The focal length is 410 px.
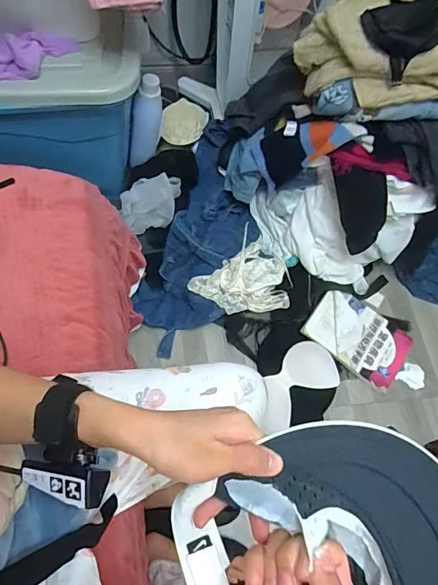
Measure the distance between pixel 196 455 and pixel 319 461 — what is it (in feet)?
0.299

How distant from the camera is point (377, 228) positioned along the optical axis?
1.026 m

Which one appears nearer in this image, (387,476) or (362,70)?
(387,476)

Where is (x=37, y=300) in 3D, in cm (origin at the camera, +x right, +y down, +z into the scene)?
(-28.2, 1.1, 61.1)

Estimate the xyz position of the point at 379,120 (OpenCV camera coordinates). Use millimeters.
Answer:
(312, -342, 859)

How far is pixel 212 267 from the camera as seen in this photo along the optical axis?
3.627ft

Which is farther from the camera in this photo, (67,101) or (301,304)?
(301,304)

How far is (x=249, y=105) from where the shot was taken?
107.2 centimetres

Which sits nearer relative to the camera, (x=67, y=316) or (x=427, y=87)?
(x=67, y=316)

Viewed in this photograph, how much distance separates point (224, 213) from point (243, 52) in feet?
1.340

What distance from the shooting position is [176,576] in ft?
2.417

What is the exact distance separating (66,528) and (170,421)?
0.760 ft

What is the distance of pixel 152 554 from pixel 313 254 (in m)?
0.780

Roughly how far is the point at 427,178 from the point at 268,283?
42.1 cm

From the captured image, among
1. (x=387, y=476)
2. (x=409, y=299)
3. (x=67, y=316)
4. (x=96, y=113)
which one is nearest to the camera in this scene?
(x=387, y=476)

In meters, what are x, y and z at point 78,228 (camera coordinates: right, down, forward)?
(-0.245, -0.110, 0.690)

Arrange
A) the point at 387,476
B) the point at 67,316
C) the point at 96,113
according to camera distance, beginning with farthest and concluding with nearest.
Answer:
the point at 96,113 → the point at 67,316 → the point at 387,476

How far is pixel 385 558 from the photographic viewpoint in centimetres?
29.4

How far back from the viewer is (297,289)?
1.126m

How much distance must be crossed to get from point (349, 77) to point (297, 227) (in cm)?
37.8

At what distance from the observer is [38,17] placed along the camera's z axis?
2.790 feet

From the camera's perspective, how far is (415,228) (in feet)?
3.531

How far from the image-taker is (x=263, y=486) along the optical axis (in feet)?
0.998
